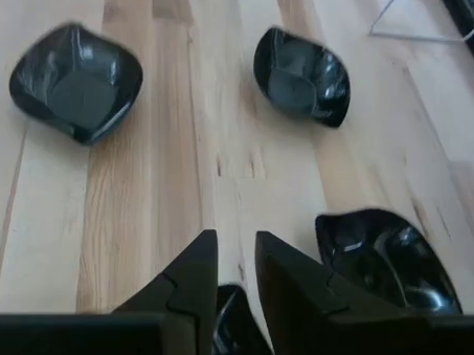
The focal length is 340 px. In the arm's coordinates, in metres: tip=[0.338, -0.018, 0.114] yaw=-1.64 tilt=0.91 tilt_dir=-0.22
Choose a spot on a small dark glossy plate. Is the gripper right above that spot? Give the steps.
Small dark glossy plate: at (238, 316)
Where the gripper would land: (185, 313)
Gap right in the image ≈ 0.026 m
Gap up in the image ≈ -0.006 m
Image right, in the arm's axes = (cos(yaw), sin(yaw)) = (cos(-1.64), sin(-1.64)) = (-0.069, -0.998)
Image up, in the arm's axes = (-sin(yaw), cos(yaw)) = (0.998, -0.069)
Move = gap right · image right + gap up · image up = 0.026 · (-0.069, -0.998) + (-0.006) · (0.998, -0.069) = (-0.008, -0.026) m
Goal = tip + move = (0.338, -0.018) + (-0.008, -0.026) = (0.330, -0.044) m
Length of the move = √((-0.008)² + (-0.026)²) = 0.027 m
Lined up (within 0.02 m)? 0.027 ≥ 0.02, so no
